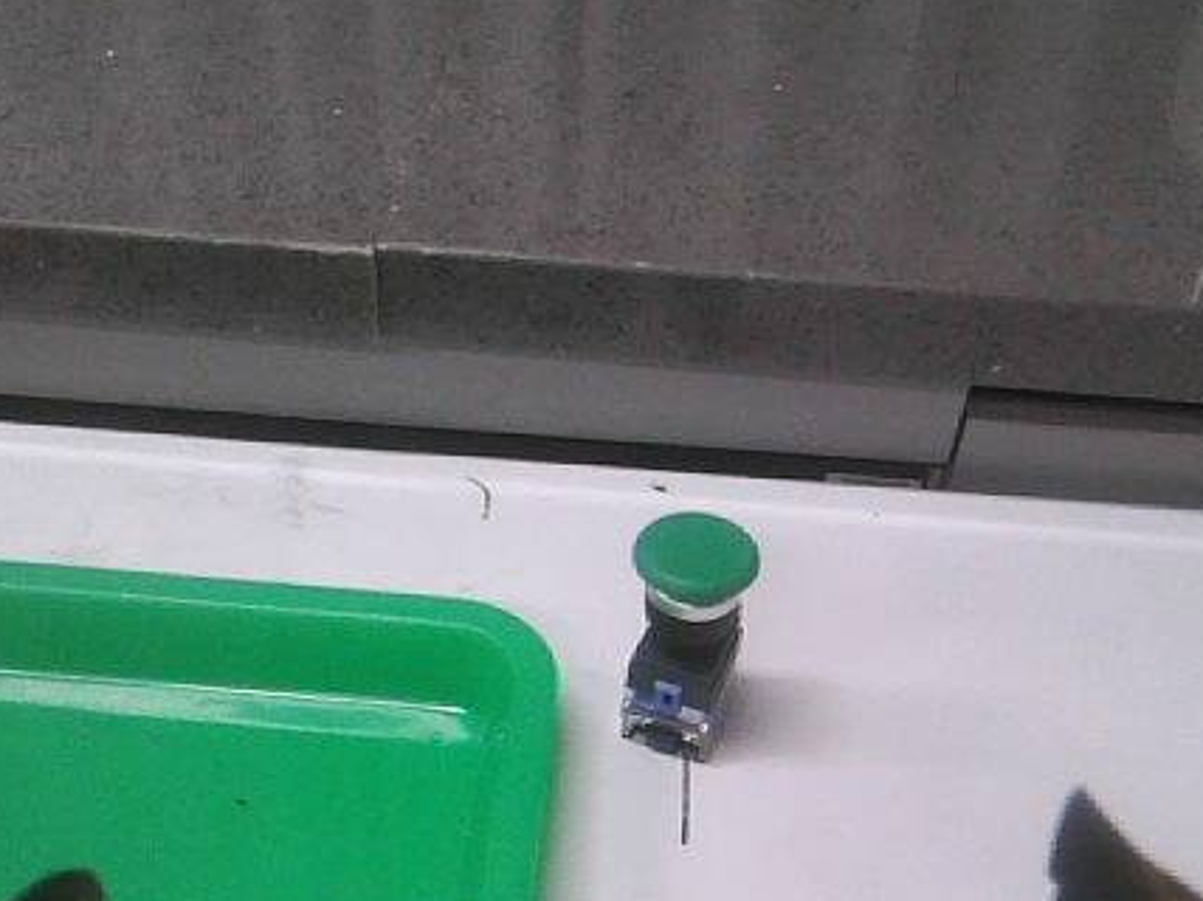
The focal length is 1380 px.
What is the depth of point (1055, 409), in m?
0.540
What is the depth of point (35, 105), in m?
0.581
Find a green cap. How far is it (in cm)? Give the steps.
Position in the image: (697, 558)
Endpoints: (635, 560), (759, 560)
Span in the image = 759 - 635 = 124 px
Real span ≈ 3.7 cm
Depth = focal length × real span / span in the image = 1380 × 3.7 / 124 = 41.2 cm
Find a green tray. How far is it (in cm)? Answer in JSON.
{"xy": [297, 775], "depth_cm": 43.6}
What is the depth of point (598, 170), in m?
0.556
